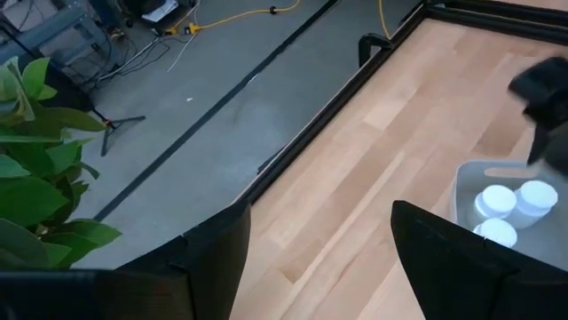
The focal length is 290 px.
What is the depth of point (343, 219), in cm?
46.4
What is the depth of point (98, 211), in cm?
176.7
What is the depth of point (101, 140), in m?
2.133
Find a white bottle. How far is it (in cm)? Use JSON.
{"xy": [537, 196], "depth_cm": 34.4}
